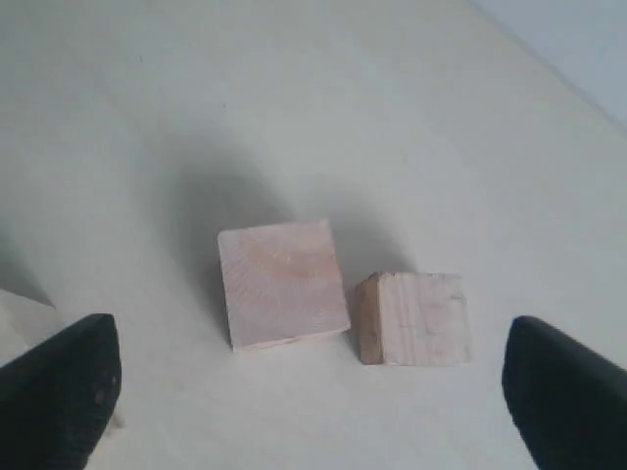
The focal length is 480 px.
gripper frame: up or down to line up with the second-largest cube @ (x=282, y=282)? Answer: Down
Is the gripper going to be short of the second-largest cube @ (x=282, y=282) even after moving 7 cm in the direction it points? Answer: Yes
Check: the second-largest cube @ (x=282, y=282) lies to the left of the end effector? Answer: Yes
